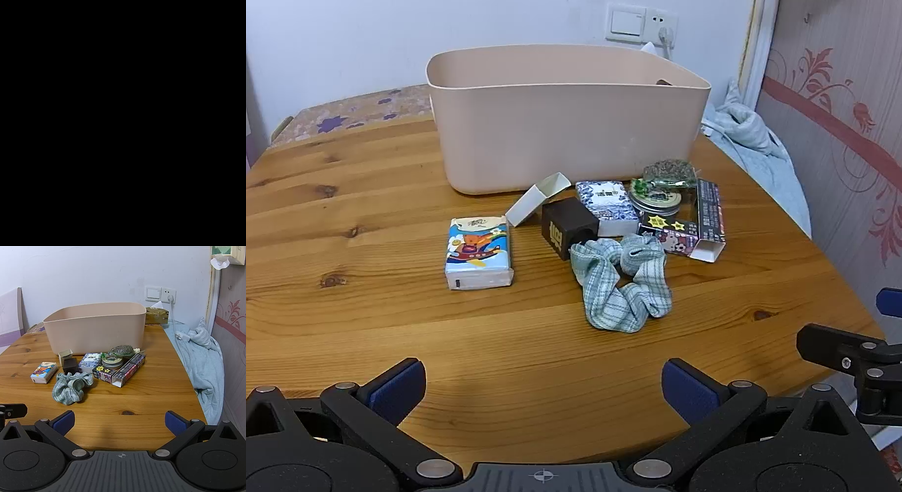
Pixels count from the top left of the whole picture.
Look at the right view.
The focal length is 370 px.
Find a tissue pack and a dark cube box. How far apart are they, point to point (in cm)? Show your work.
Tissue pack: pixel (478, 253), depth ≈ 27.0 cm
Dark cube box: pixel (568, 233), depth ≈ 28.0 cm
Offset across the image ≈ 6.9 cm
Depth offset = 28.0 − 27.0 = 1.0 cm
Straight-line distance = √(offset across the image² + depth offset²) = √(6.9² + 1.0²) = 7.0 cm
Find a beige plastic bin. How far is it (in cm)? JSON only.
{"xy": [565, 119], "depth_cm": 30.3}
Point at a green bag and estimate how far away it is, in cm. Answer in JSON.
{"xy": [669, 173], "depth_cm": 33.9}
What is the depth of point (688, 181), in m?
0.331
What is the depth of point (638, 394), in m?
0.218
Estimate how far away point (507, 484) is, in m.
0.058
